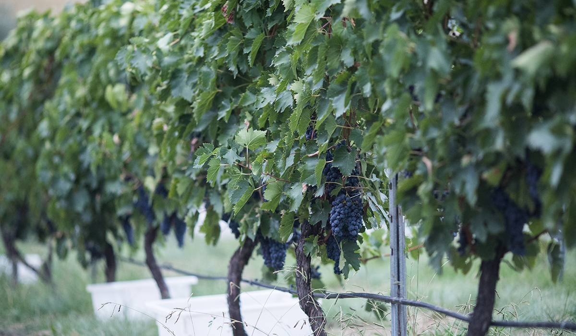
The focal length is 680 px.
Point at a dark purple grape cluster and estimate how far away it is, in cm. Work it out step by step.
Position in the image: (511, 220)
Endpoints: (500, 186), (523, 255)
Apparent size = sqrt((523 - 500)^2 + (255 - 186)^2) = 73 px
Actual size ≈ 16.2 cm
Distance = focal length * actual size / apparent size = 680 * 16.2 / 73 = 150.9 cm
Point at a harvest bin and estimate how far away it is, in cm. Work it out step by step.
Position in the image: (134, 295)
Endpoints: (92, 304), (198, 282)
Apparent size = sqrt((198 - 92)^2 + (304 - 282)^2) = 108 px
Actual size ≈ 52.9 cm
Distance = focal length * actual size / apparent size = 680 * 52.9 / 108 = 333.1 cm
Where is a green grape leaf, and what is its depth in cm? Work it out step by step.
Position in the image: (210, 227)
Endpoints: (210, 208), (210, 243)
Apparent size = 243 - 208 = 35 px
Actual size ≈ 12.4 cm
Distance = focal length * actual size / apparent size = 680 * 12.4 / 35 = 240.9 cm
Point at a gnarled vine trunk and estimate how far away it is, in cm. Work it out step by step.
Position in the image: (153, 262)
Endpoints: (148, 229), (163, 298)
Apparent size = sqrt((163 - 148)^2 + (298 - 229)^2) = 71 px
Actual size ≈ 32.5 cm
Distance = focal length * actual size / apparent size = 680 * 32.5 / 71 = 311.3 cm
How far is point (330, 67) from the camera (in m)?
1.75
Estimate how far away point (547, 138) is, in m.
1.38
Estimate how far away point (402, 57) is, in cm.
147.5
